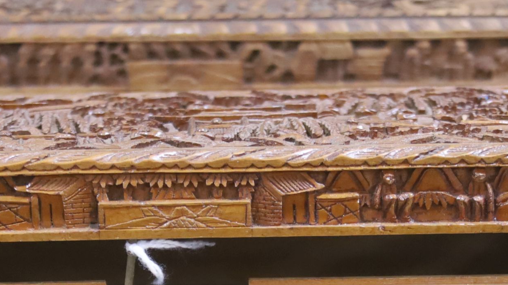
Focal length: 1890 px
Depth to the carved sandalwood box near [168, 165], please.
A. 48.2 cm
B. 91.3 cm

A.

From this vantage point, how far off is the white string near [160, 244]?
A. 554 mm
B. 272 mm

A.

